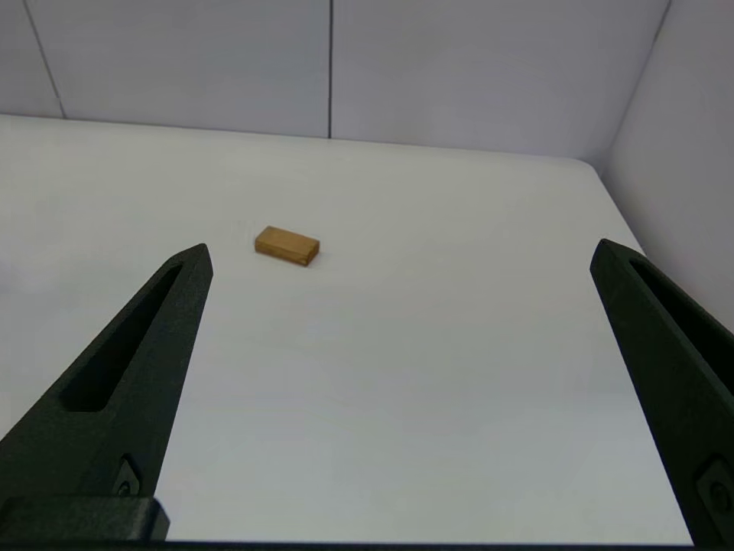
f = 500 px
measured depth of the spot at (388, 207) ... 563 mm
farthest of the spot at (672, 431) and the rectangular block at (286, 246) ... The rectangular block at (286, 246)
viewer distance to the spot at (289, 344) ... 394 mm
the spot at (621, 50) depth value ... 590 mm
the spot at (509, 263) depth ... 494 mm
